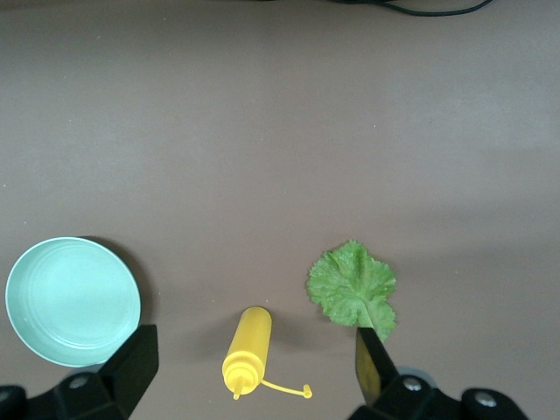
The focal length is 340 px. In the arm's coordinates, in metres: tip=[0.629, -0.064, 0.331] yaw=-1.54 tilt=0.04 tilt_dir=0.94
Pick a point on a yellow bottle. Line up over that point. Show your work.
Yellow bottle: at (243, 367)
Spot straight below the gripper: (280, 231)
Offset right in the image ≈ -0.037 m
Offset up in the image ≈ -0.125 m
Image right, in the arm's axes = (cos(yaw), sin(yaw)) = (cos(-1.54), sin(-1.54)) = (0.031, -1.000)
Image up, in the arm's axes = (-sin(yaw), cos(yaw)) = (1.000, 0.031)
Move = offset right * image right + offset up * image up = -0.037 * (0.031, -1.000) + (-0.125) * (1.000, 0.031) = (-0.126, 0.033) m
New position = tip + move = (0.629, -0.064) + (-0.126, 0.033) = (0.503, -0.031) m
Length of the move = sqrt((-0.126)^2 + 0.033^2) = 0.130 m
Lined up before the move (within 0.02 m)? 0.130 >= 0.02, so no
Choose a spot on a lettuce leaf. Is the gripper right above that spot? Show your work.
Lettuce leaf: at (351, 284)
Spot straight below the gripper: (280, 231)
Offset right in the image ≈ 0.103 m
Offset up in the image ≈ -0.076 m
Image right, in the arm's axes = (cos(yaw), sin(yaw)) = (cos(-1.54), sin(-1.54)) = (0.031, -1.000)
Image up, in the arm's axes = (-sin(yaw), cos(yaw)) = (1.000, 0.031)
Move = offset right * image right + offset up * image up = 0.103 * (0.031, -1.000) + (-0.076) * (1.000, 0.031) = (-0.073, -0.105) m
New position = tip + move = (0.629, -0.064) + (-0.073, -0.105) = (0.556, -0.169) m
Length of the move = sqrt((-0.073)^2 + (-0.105)^2) = 0.128 m
Lined up (within 0.02 m)? 0.128 >= 0.02, so no
